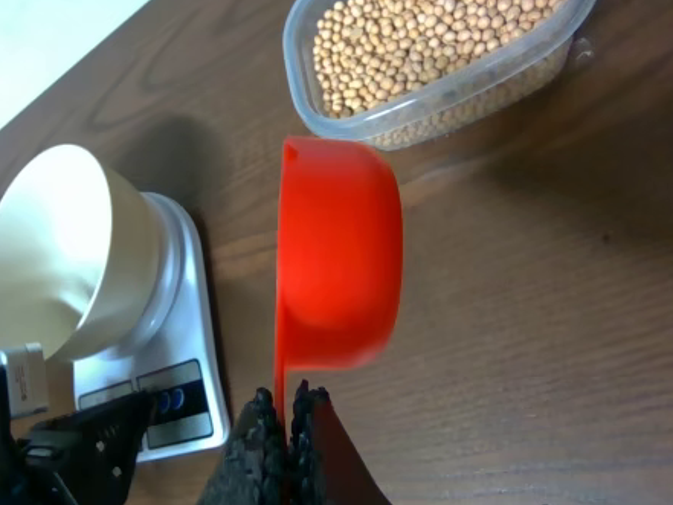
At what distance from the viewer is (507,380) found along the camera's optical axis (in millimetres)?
274

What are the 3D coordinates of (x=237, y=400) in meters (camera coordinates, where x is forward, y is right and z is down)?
(0.348, -0.072, 0.106)

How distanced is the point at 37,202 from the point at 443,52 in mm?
328

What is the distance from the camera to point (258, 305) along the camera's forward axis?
359 mm

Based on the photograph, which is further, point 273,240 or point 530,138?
point 273,240

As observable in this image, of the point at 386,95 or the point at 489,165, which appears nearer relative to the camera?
the point at 386,95

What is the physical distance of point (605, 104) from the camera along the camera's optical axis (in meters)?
0.285

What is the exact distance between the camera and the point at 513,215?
11.54 inches

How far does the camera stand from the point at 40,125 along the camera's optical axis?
0.572 metres

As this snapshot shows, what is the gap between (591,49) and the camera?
29.6 cm

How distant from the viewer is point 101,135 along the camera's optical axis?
504mm

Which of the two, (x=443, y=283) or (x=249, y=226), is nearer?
(x=443, y=283)

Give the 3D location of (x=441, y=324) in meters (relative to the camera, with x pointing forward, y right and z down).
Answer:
(0.296, 0.060, 0.042)

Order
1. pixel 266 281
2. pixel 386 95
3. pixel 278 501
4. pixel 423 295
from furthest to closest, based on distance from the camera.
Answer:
pixel 266 281 > pixel 423 295 > pixel 386 95 > pixel 278 501

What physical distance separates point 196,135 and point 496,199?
0.265 metres

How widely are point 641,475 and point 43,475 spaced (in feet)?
0.996

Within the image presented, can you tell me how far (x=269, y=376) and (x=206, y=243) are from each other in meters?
0.124

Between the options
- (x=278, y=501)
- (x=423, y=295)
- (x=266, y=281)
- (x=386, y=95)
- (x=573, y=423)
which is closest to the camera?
(x=278, y=501)

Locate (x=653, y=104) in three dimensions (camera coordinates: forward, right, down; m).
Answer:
(0.275, 0.161, -0.076)

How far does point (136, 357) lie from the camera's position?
375 millimetres

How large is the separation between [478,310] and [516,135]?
0.105 metres

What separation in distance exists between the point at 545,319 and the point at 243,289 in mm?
203

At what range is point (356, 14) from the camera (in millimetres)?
310
